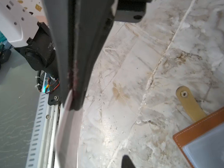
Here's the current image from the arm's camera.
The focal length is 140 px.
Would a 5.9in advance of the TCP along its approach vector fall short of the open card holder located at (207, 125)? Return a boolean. False
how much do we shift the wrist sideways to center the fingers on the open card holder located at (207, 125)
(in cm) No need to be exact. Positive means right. +17
